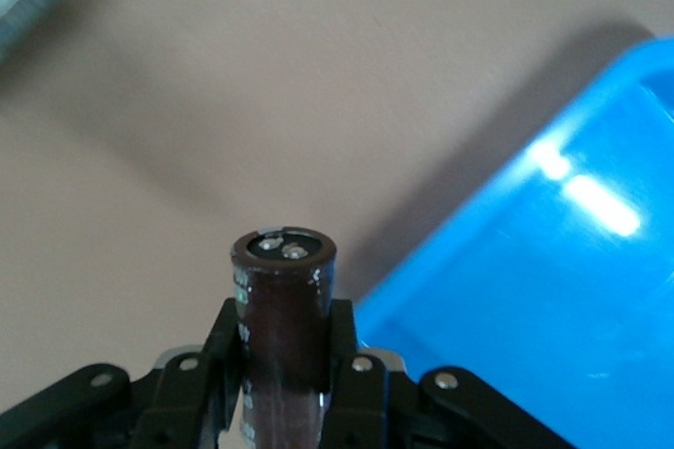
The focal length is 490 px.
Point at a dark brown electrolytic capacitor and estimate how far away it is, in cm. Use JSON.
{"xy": [281, 265], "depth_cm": 12.6}
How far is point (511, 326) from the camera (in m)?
0.291
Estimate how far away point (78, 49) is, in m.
0.251
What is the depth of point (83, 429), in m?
0.101
